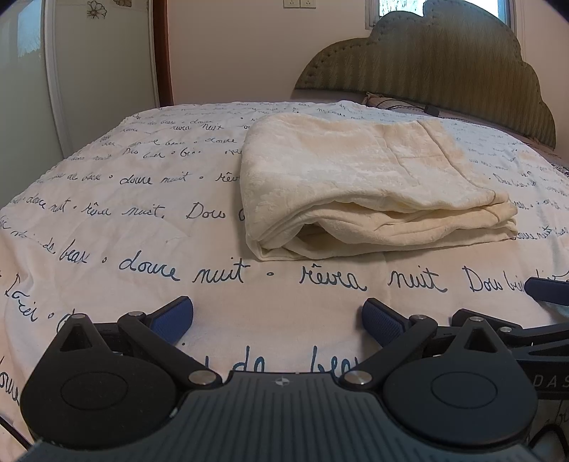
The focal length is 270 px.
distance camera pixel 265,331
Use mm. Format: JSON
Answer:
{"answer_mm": 130}
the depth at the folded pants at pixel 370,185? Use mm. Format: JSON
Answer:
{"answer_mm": 151}
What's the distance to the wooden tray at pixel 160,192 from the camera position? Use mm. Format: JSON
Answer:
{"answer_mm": null}
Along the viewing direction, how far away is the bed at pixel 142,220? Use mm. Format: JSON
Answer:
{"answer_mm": 202}
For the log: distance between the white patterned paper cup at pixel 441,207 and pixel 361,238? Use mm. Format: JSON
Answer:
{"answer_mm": null}
